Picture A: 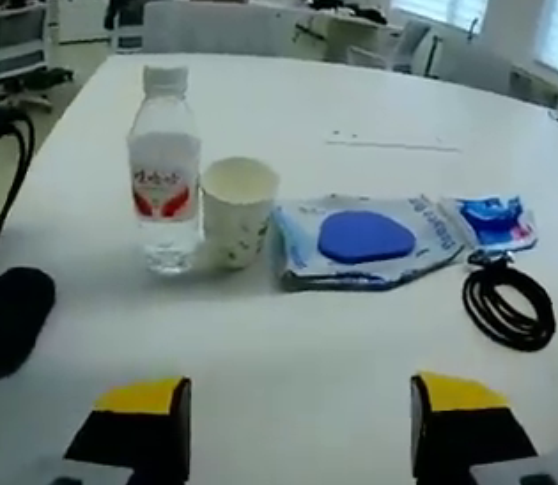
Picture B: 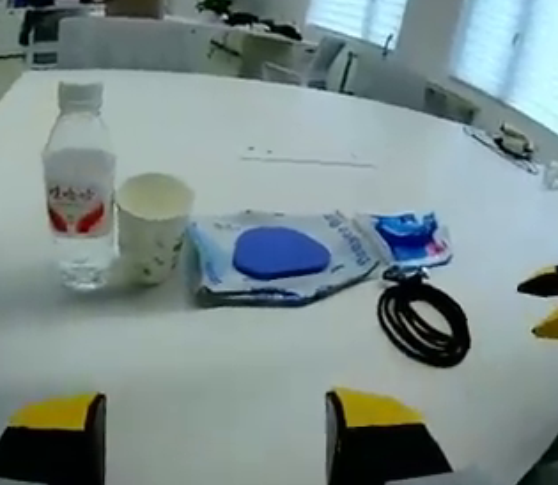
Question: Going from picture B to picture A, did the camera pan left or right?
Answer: Left.

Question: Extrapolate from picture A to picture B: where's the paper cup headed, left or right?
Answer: Left.

